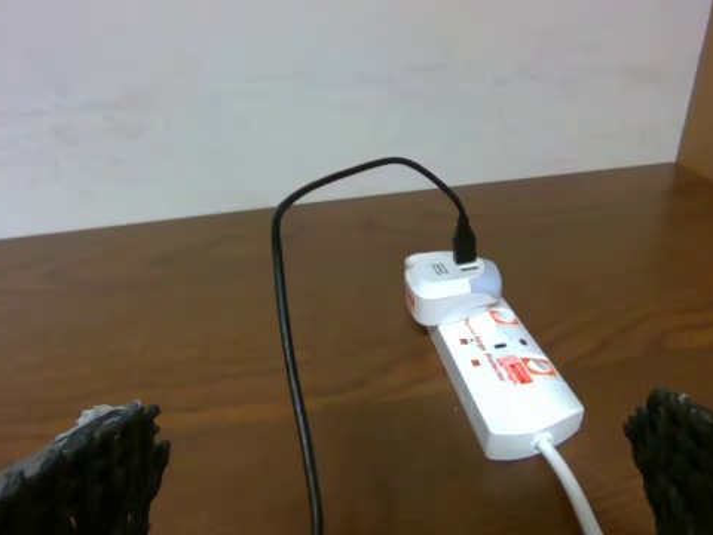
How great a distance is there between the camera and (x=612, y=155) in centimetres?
66.1

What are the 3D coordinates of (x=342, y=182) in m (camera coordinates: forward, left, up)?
(0.624, 0.017, 0.110)

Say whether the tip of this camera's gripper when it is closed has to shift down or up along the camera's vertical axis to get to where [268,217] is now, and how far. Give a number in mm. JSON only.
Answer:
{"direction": "up", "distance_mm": 95}

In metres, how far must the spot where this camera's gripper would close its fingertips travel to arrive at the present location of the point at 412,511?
0.192

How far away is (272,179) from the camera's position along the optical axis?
0.609 m

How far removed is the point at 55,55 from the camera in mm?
510

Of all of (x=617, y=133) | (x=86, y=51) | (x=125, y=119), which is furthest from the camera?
(x=617, y=133)

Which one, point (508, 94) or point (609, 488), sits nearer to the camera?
point (609, 488)

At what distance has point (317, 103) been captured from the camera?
1.870ft

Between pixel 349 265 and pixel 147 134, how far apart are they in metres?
0.285

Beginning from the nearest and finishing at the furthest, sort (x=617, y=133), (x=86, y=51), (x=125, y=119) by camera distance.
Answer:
(x=86, y=51) → (x=125, y=119) → (x=617, y=133)

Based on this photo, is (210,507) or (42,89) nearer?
(210,507)

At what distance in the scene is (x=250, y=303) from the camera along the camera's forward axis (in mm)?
441

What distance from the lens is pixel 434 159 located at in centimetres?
62.6

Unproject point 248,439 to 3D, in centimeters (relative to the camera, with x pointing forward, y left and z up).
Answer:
(31.0, 6.8, -10.9)

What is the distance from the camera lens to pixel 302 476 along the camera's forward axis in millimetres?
284

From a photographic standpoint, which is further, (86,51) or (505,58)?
(505,58)

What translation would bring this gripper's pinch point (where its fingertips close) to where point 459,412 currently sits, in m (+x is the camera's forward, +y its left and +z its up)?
(0.219, -0.063, -0.061)

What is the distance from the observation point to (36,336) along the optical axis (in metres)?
0.423

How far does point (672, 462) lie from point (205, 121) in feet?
1.873

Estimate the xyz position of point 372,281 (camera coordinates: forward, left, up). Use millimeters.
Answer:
(458, -16, -13)

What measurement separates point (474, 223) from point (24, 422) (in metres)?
0.448

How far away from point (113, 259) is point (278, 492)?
36.4cm

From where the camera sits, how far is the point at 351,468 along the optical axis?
285mm

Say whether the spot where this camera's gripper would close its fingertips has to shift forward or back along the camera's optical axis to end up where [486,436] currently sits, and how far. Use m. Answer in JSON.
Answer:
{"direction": "forward", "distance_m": 0.183}

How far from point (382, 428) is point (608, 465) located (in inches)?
5.33

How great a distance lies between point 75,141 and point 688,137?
2.567 ft
